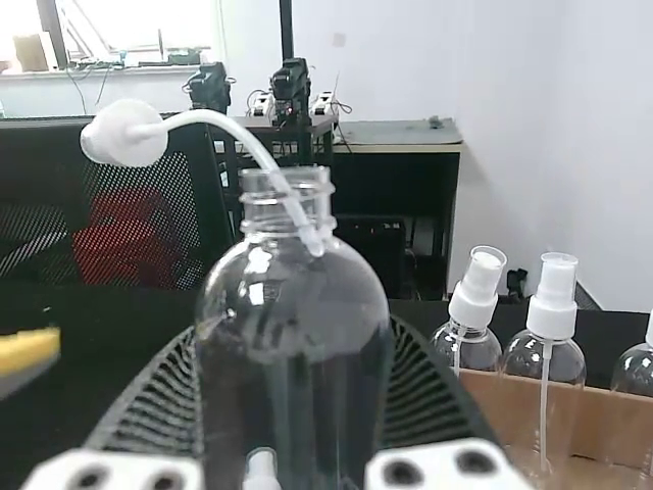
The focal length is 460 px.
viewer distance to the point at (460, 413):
9.0cm
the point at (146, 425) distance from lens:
8.8cm
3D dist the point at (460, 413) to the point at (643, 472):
29.6cm
